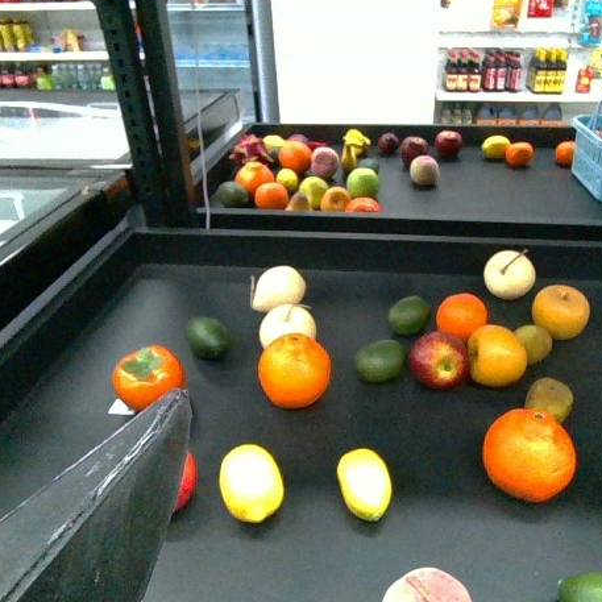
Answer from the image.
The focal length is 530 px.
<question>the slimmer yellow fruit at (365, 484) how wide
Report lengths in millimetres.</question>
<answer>It's about 56 mm across.</answer>
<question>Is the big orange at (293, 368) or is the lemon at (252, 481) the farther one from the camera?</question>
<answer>I'd go with the big orange.</answer>
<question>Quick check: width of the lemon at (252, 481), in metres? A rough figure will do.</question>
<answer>Maybe 0.06 m.</answer>
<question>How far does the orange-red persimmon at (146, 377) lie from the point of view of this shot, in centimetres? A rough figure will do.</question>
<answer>Estimated at 68 cm.</answer>
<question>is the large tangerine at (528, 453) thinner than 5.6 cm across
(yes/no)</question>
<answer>no</answer>
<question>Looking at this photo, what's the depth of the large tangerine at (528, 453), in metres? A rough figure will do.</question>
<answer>About 0.55 m.</answer>
